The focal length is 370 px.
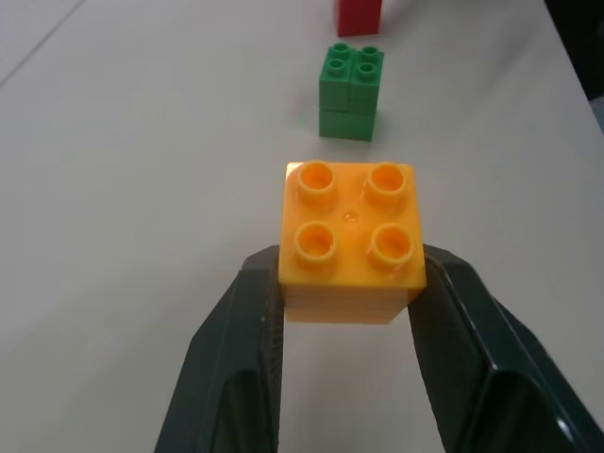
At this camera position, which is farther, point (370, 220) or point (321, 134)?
point (321, 134)

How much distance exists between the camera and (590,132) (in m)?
0.201

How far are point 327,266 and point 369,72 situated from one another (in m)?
0.133

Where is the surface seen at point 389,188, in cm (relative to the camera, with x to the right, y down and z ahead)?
(2.1, -0.9, 8.9)

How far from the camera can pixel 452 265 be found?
78 millimetres

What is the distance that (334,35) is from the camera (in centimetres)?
27.0

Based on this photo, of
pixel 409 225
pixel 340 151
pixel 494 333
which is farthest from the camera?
pixel 340 151

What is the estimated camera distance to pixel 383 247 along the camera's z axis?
0.081m

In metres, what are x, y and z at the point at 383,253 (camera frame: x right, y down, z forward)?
(0.018, 0.006, 0.080)

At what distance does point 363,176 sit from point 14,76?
1.008 feet

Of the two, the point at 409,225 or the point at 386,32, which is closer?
the point at 409,225

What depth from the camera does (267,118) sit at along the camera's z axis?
0.225 m

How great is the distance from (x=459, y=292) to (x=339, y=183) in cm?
3.6

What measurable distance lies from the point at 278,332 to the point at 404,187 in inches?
1.64

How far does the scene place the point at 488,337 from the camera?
0.061 meters

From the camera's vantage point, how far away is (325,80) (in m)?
0.183

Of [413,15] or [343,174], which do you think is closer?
[343,174]

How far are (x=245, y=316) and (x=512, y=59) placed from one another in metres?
0.264

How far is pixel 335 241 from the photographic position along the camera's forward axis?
0.077m

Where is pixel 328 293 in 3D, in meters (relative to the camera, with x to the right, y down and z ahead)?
(0.006, 0.015, 0.084)

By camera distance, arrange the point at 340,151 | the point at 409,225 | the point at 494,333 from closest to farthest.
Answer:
the point at 494,333 < the point at 409,225 < the point at 340,151

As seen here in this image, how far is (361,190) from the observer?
0.088 metres
